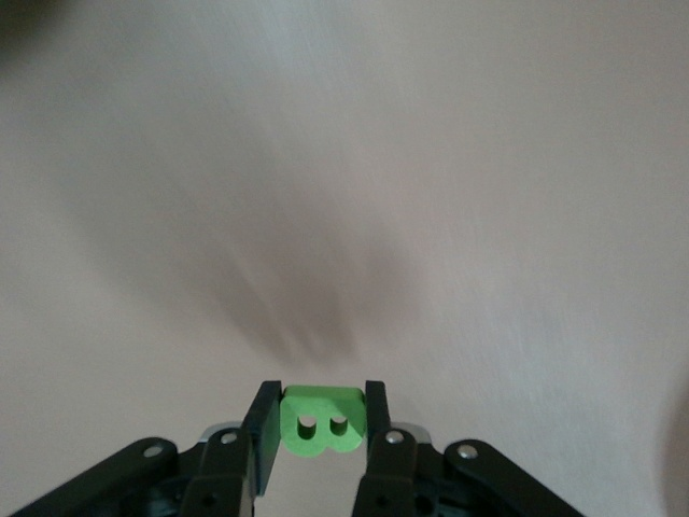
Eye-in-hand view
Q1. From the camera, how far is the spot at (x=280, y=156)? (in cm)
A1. 18.2 cm

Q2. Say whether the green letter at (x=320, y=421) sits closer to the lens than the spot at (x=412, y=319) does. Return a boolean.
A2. true

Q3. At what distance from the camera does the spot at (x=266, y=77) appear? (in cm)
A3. 17.7 cm

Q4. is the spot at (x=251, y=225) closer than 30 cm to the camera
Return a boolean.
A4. true

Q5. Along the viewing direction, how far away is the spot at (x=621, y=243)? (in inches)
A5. 7.0 in

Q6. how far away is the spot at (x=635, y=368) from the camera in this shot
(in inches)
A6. 7.3 in

